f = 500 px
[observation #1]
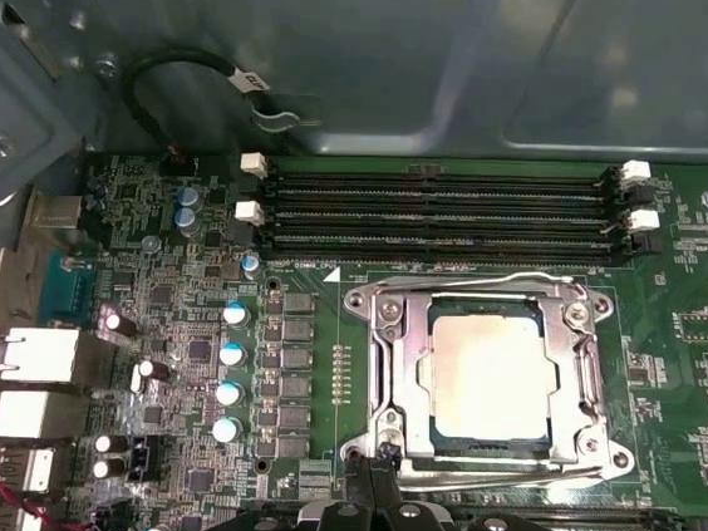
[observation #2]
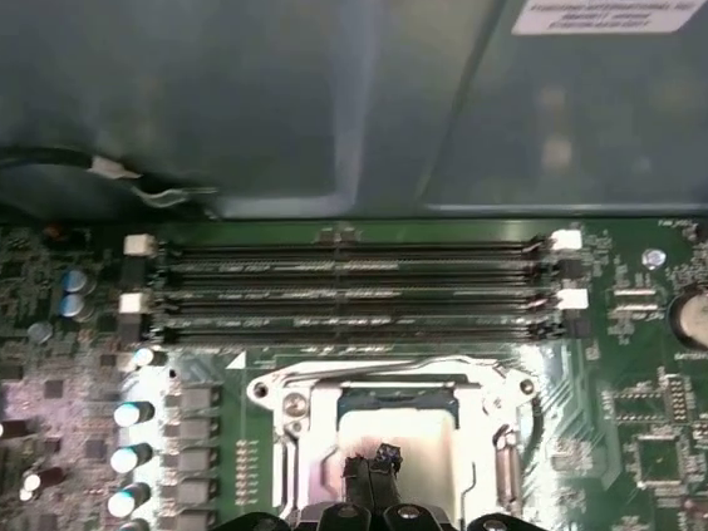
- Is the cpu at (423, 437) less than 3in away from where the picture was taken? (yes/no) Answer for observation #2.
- no
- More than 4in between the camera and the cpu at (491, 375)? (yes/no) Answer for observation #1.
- yes
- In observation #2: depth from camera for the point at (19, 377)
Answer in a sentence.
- From the lens, the point at (19, 377) is about 6.9in away.
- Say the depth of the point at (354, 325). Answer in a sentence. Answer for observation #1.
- From where the picture was taken, the point at (354, 325) is about 7.5in away.
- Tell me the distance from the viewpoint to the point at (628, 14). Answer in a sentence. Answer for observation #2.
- Seen from the camera, the point at (628, 14) lies at a depth of 3.5in.
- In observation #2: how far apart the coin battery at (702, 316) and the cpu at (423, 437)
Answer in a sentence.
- The estimated distance from the cpu at (423, 437) to the coin battery at (702, 316) is 4.4in.
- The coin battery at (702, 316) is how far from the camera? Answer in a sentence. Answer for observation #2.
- The depth of the coin battery at (702, 316) is 7.2in.
